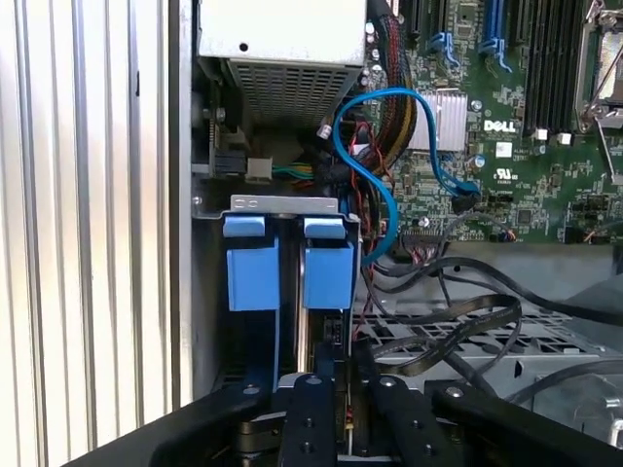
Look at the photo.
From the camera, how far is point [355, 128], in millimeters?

258 millimeters

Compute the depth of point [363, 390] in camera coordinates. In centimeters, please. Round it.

12 centimeters

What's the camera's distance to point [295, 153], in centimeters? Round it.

29 centimeters

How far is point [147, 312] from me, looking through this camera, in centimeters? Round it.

31 centimeters

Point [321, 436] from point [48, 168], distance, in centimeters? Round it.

30 centimeters

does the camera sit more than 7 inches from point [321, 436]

no

